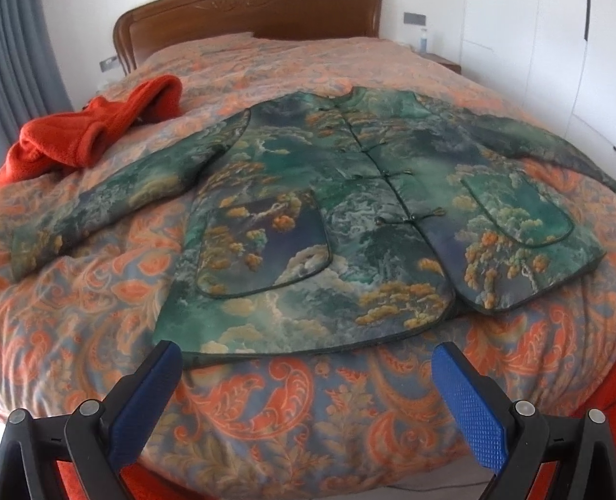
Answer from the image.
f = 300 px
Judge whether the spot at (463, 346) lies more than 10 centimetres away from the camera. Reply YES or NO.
YES.
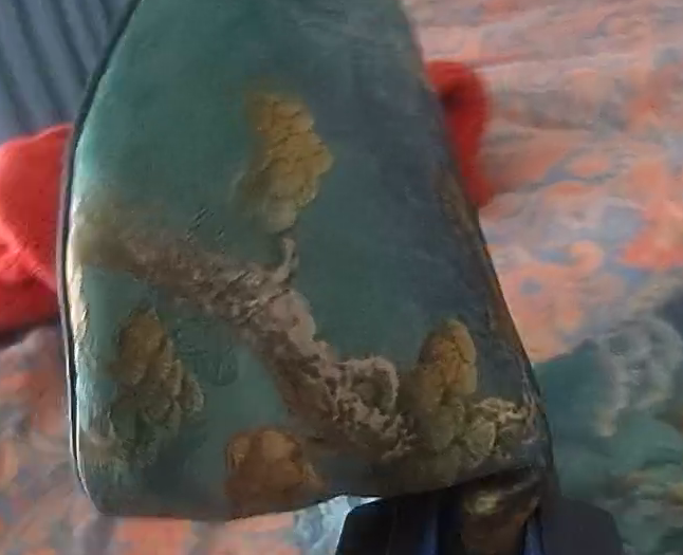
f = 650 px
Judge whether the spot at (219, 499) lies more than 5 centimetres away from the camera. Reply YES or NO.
YES.
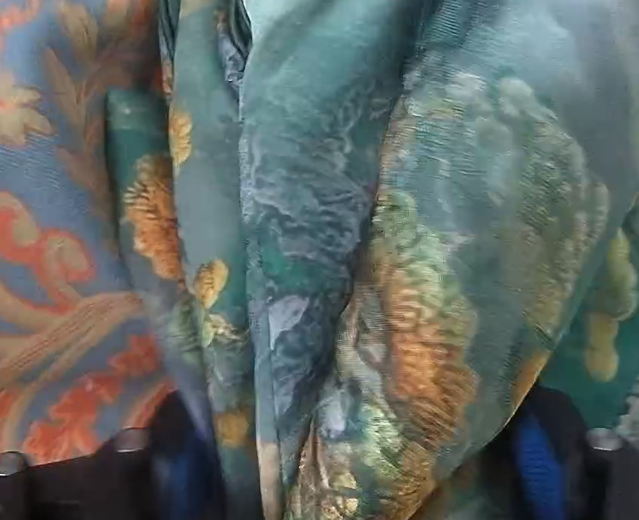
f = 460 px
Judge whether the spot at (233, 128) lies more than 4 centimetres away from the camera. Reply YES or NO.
YES.
